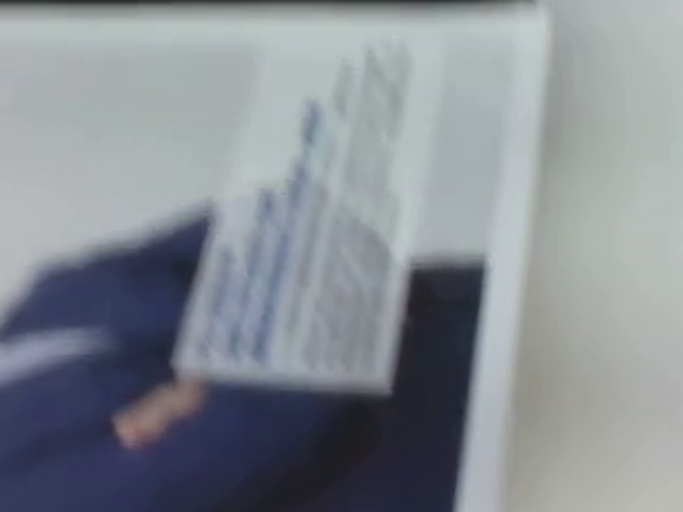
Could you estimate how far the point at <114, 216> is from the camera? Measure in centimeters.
33.8 centimeters
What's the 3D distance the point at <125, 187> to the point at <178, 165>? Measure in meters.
0.015 meters
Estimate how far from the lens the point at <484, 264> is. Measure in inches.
12.5 inches
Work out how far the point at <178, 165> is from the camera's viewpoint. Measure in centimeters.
34.5 centimeters
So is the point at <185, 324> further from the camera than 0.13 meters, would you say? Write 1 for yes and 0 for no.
1
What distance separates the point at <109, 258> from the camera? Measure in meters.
0.330 meters
